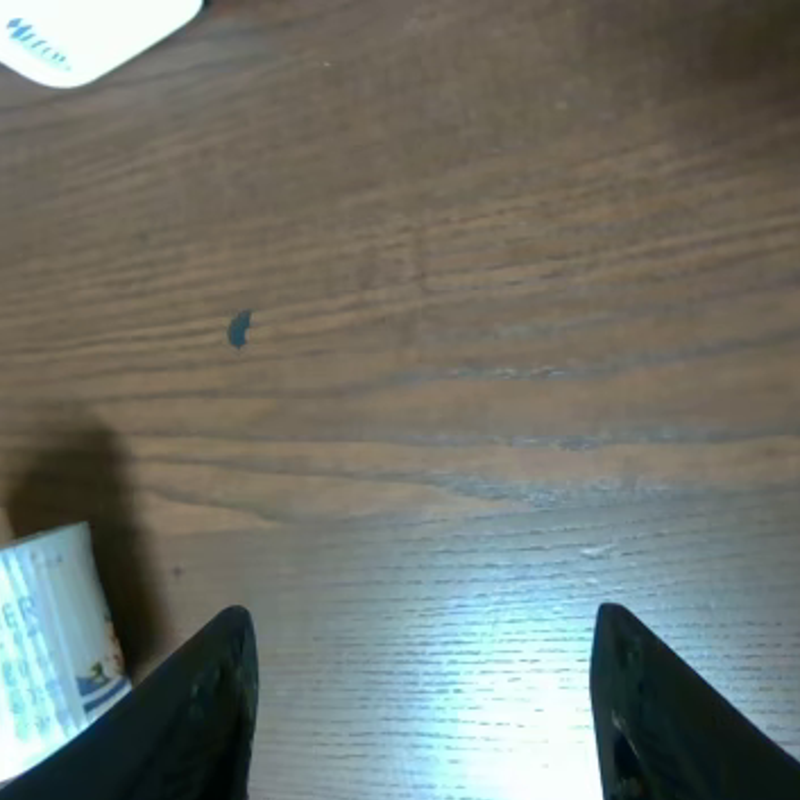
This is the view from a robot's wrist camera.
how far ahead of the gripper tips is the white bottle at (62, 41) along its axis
0.252 m
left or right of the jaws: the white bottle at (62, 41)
left
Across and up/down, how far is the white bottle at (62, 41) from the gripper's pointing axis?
left: 0.143 m; up: 0.082 m
